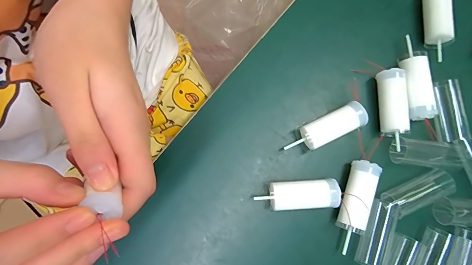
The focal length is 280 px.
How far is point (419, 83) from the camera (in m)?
0.220
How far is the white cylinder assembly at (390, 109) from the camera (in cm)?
22.1
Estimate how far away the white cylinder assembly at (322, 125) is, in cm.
21.7
